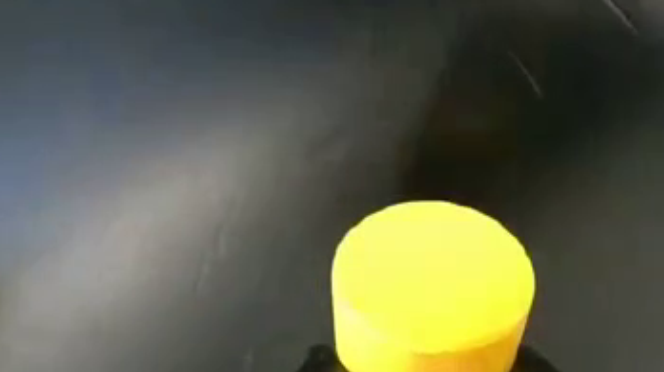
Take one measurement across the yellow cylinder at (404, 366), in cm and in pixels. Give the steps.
Real size ~ 2.4 cm
Edge pixels: (346, 366), (510, 366)
Size in pixels = 510 - 346 = 164 px
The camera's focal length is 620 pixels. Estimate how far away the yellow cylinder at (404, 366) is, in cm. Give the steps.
Distance from the camera = focal length * real size / size in pixels = 620 * 2.4 / 164 = 9.1 cm
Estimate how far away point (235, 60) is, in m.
0.096
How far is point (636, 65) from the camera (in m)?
0.094
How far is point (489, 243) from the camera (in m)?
0.091
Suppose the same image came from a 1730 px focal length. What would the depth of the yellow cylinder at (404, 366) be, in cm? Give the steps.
Distance from the camera = focal length * real size / size in pixels = 1730 * 2.4 / 164 = 25.3 cm
